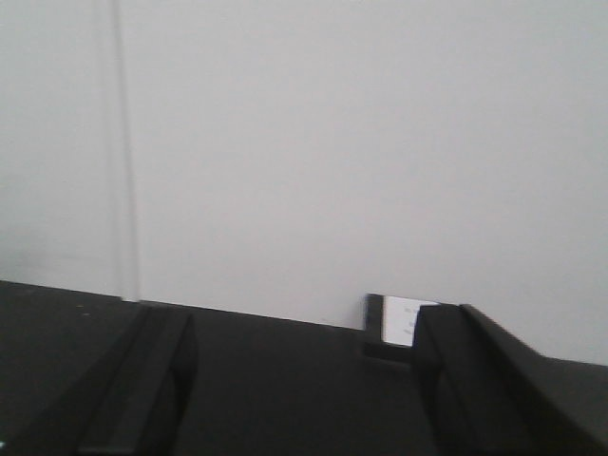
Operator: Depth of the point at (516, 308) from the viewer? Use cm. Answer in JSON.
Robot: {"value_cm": 75.3}
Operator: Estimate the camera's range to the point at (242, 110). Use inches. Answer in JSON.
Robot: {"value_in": 30.1}
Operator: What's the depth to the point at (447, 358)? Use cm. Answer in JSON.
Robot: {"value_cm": 9.3}
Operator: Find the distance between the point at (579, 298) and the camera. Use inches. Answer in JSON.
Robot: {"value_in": 28.8}
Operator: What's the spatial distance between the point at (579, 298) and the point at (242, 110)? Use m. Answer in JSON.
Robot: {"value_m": 0.607}
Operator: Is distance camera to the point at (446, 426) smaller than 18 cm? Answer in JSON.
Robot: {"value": true}
